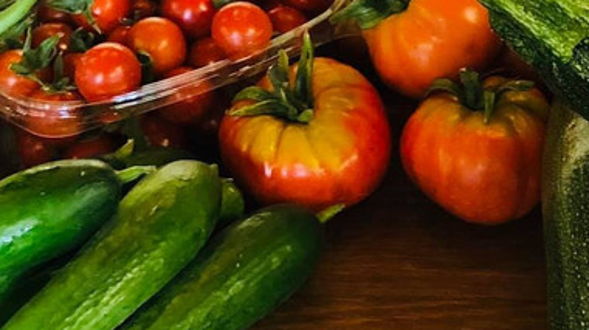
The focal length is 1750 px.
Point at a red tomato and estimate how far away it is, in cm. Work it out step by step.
Pixel: (307, 137)
Opposite edges: (220, 144), (389, 126)
Size in the image = √((389 − 220)² + (144 − 126)²) = 170 px
True size ≈ 7.8 cm
Depth = focal length × true size / size in the image = 1750 × 7.8 / 170 = 80.3 cm
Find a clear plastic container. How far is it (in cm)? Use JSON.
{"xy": [166, 87], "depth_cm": 80.9}
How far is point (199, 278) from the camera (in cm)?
74.0
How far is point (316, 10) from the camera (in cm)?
87.1
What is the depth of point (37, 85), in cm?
81.1
